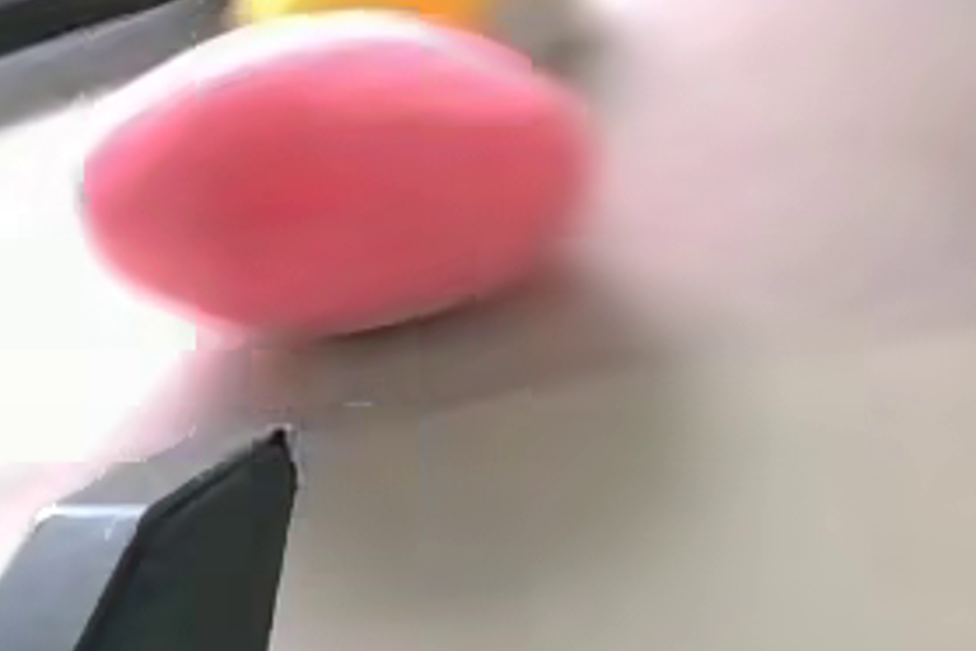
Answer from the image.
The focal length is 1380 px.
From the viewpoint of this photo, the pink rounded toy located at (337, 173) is 0.245 m away.
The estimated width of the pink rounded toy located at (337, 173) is 0.058 m.
